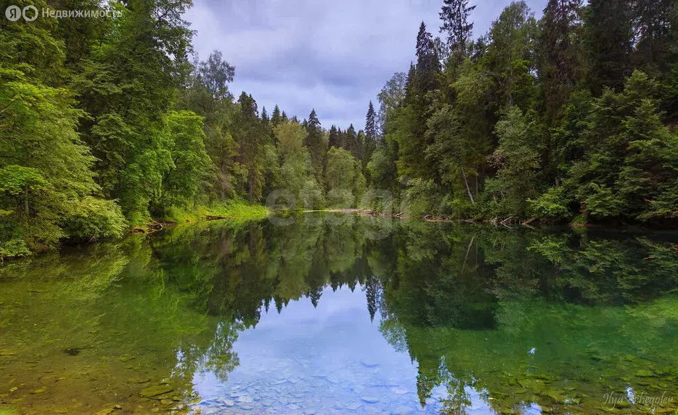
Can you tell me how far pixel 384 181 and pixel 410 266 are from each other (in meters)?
35.9

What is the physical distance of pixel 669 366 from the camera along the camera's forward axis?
4.71 m

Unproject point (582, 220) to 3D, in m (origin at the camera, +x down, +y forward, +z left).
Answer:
(0.88, 23.78, -16.20)

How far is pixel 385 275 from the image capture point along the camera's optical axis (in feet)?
38.1

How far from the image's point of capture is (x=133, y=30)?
17.2 metres

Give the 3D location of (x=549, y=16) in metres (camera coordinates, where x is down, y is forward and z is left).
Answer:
(-14.37, 26.91, -15.89)

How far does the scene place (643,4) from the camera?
81.4ft

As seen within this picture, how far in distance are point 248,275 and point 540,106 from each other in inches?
1102

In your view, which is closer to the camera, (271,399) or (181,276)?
(271,399)

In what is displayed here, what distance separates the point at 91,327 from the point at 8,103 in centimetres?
768

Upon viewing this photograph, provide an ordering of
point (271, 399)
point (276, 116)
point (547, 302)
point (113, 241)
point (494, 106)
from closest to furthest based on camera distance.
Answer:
point (271, 399) < point (547, 302) < point (113, 241) < point (494, 106) < point (276, 116)

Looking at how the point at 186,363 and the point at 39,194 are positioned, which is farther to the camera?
the point at 39,194

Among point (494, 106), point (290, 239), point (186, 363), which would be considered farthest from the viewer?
point (494, 106)

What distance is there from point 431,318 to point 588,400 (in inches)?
133

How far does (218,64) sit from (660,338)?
43.9m

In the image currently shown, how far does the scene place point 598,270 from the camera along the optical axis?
1084 cm

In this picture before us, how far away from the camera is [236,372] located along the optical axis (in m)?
4.89

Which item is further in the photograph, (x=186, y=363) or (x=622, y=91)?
(x=622, y=91)

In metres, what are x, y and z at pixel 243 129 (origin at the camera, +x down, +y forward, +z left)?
(-10.43, 47.69, 12.78)

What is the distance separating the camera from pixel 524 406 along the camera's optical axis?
155 inches

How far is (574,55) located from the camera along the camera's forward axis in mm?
26016

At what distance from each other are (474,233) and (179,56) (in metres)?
19.3

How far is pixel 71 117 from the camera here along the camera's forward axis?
13.1 metres
